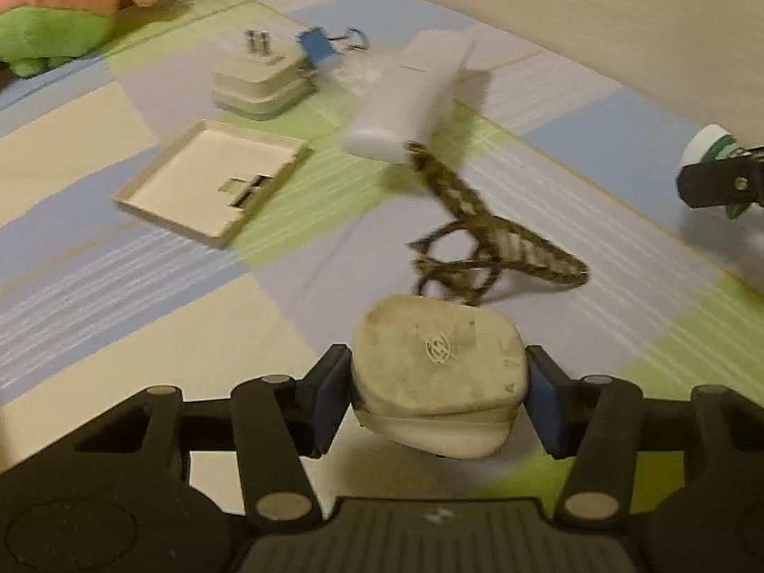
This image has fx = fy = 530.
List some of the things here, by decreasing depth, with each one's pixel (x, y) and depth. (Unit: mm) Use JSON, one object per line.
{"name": "blue plastic tag", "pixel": [315, 43], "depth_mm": 328}
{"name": "white power adapter", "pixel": [260, 80], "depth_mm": 312}
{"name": "beige square plastic tray", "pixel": [214, 177], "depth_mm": 282}
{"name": "white green bottle cap", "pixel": [712, 143], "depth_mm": 200}
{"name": "white power adapter", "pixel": [447, 379], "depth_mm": 129}

